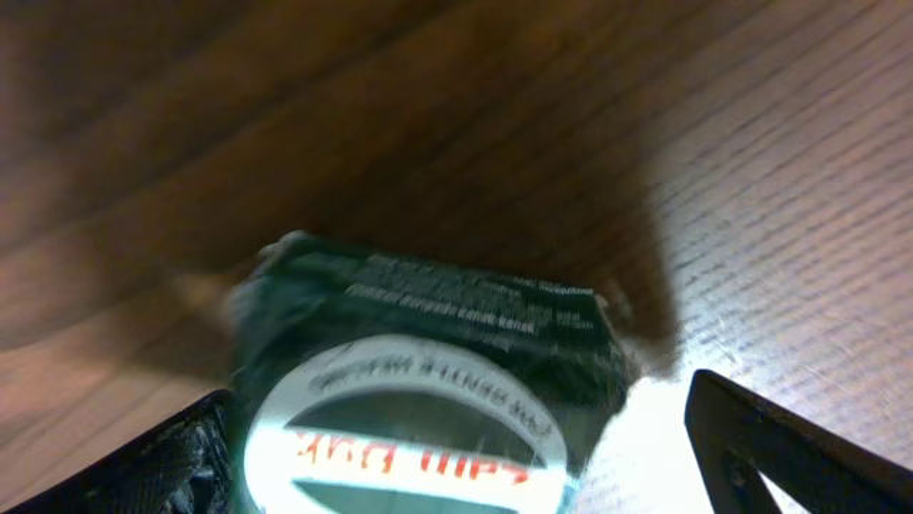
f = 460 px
(1) How distant is the green packet from the gripper fingertips?
Solution: My estimate: 1 inch.
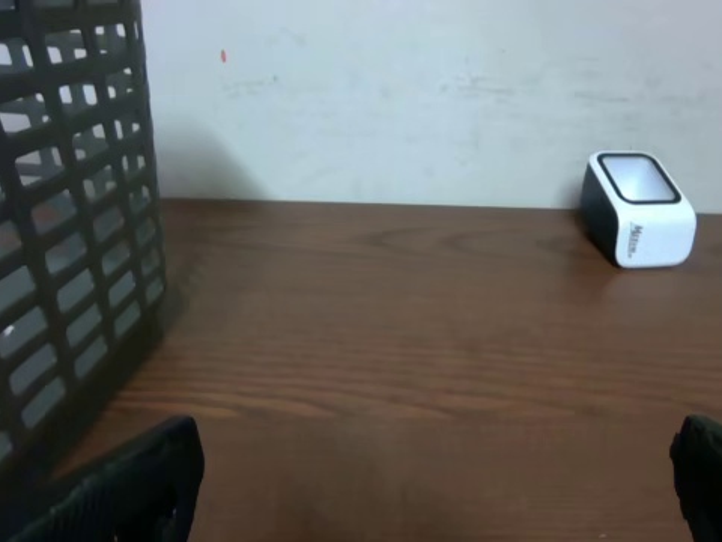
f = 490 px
(2) How distant is the basket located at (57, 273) from the gripper fingertips?
Solution: My estimate: 10 inches.
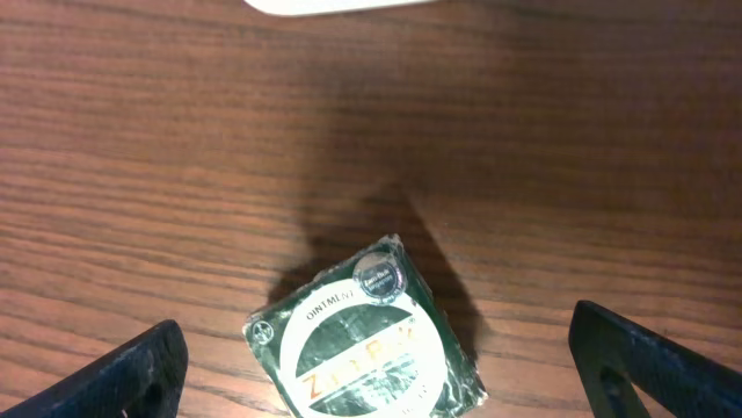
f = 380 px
(3) How distant is the green packet from the gripper fingertips?
Solution: My estimate: 1 inch.
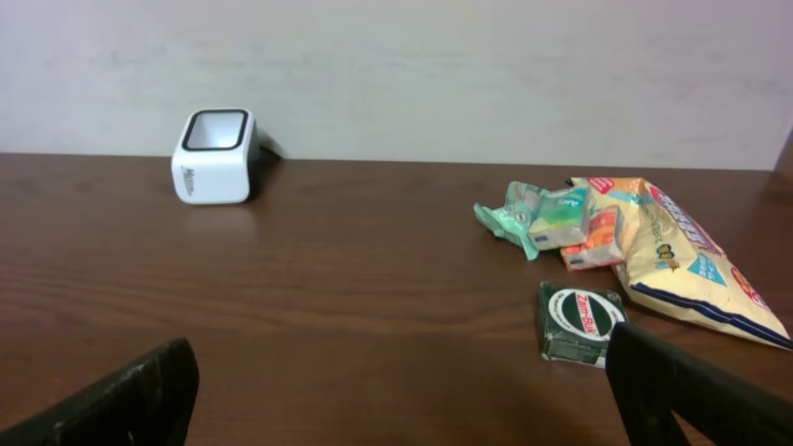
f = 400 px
(4) How distant is the long yellow-and-white bag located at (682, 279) from the gripper fingertips?
Solution: My estimate: 12 inches.
